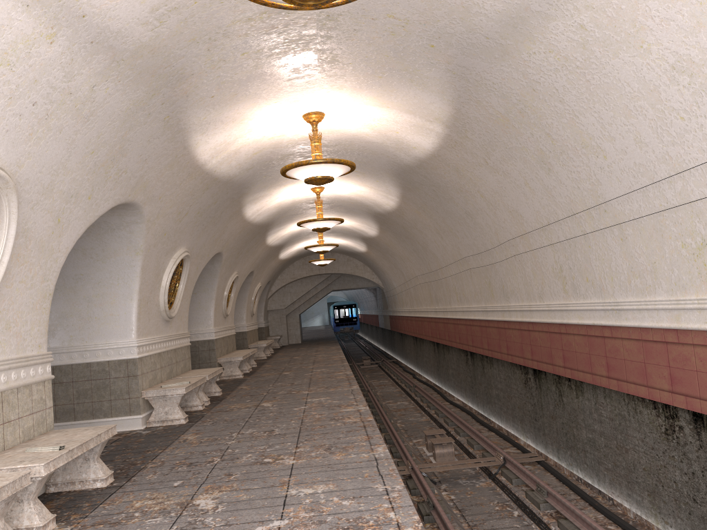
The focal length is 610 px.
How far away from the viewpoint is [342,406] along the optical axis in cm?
880

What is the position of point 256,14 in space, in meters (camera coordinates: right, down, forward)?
(-0.83, -2.15, 5.24)

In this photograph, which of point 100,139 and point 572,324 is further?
point 572,324

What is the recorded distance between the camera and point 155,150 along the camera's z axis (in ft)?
22.1

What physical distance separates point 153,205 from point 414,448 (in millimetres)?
6099

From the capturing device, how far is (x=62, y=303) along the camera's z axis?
8454 mm

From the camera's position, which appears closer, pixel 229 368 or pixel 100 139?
pixel 100 139

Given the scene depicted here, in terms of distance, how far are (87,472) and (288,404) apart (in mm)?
4236

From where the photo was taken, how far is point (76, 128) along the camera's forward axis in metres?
5.09

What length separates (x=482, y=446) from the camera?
958cm

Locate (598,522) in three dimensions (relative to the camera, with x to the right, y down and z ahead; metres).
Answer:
(2.52, 2.65, 6.28)

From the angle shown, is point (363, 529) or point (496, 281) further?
point (496, 281)

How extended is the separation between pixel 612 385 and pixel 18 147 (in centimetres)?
594

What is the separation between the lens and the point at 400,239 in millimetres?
16360

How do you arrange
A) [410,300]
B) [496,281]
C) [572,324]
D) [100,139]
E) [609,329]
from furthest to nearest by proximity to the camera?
[410,300] > [496,281] > [572,324] > [609,329] > [100,139]

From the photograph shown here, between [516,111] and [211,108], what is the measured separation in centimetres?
330

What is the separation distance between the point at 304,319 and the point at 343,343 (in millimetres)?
21521

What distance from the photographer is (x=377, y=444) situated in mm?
6193

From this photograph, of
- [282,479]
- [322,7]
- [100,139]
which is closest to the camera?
[322,7]

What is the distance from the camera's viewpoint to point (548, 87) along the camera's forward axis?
5.42 meters

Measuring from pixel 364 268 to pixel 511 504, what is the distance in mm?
20182

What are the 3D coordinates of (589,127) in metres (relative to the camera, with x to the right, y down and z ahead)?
(2.08, -1.21, 5.38)

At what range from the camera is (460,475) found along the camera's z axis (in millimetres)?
8817
